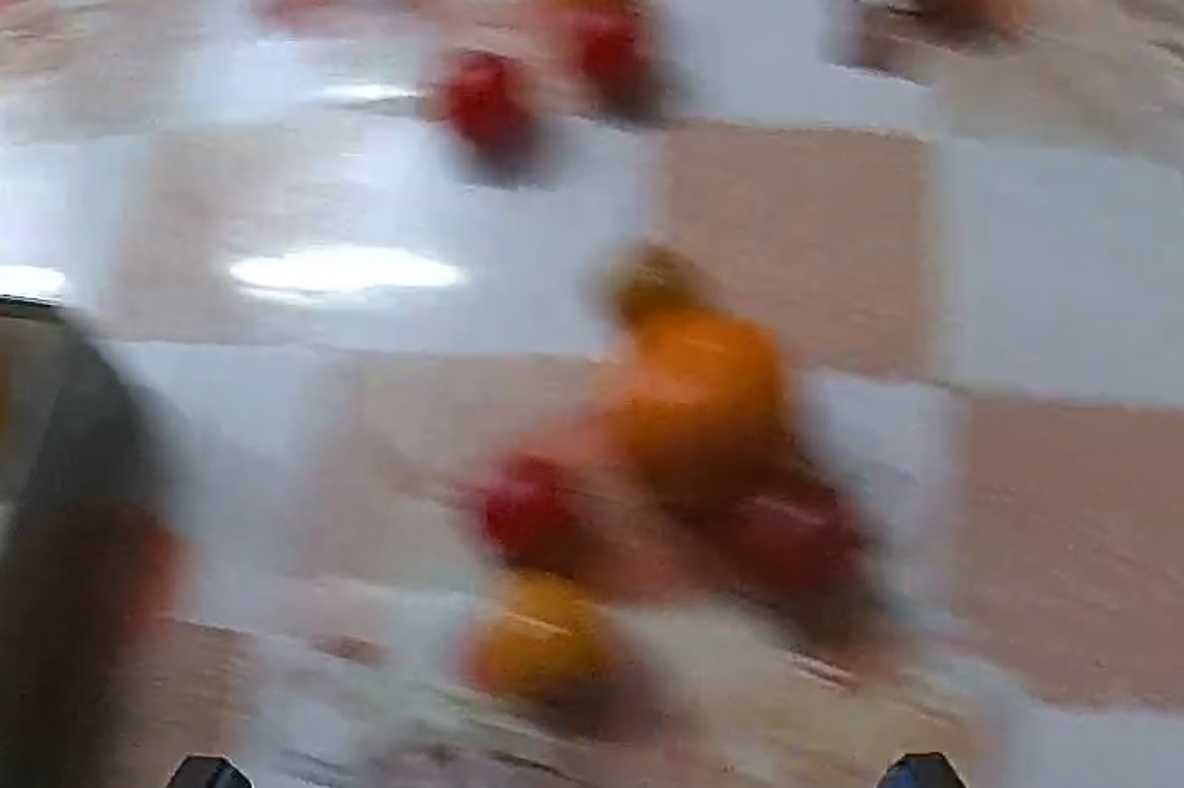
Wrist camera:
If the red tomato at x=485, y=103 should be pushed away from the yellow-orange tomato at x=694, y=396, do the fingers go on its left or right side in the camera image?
right
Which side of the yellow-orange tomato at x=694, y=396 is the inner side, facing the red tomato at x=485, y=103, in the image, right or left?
left
